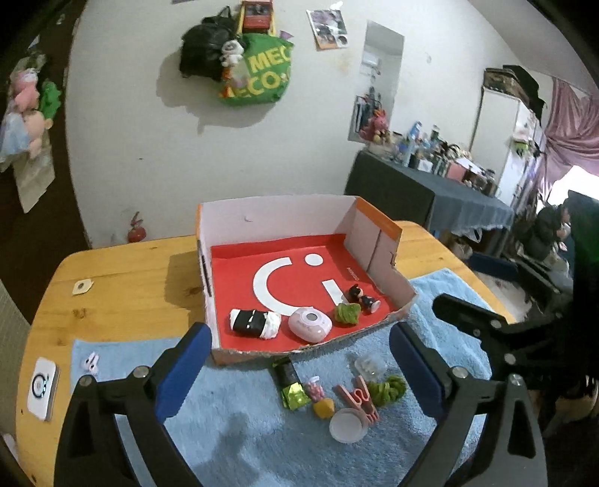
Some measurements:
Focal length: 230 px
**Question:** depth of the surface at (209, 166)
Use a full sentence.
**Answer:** The surface at (209, 166) lies at roughly 113.0 centimeters from the camera.

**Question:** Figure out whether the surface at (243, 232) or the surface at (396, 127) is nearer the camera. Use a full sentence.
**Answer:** Of the two, the surface at (396, 127) and the surface at (243, 232), the one nearest the camera is the surface at (243, 232).

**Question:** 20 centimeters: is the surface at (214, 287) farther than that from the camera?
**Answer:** yes

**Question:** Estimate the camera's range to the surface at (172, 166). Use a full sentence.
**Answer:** The camera sees the surface at (172, 166) at a depth of 105.3 centimeters.

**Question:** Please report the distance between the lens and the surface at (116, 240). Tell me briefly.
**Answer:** The surface at (116, 240) sits 116.7 centimeters from the camera.

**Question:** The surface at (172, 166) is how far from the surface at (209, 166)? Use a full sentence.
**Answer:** A straight line from the surface at (209, 166) to the surface at (172, 166) would be 21.4 centimeters long.

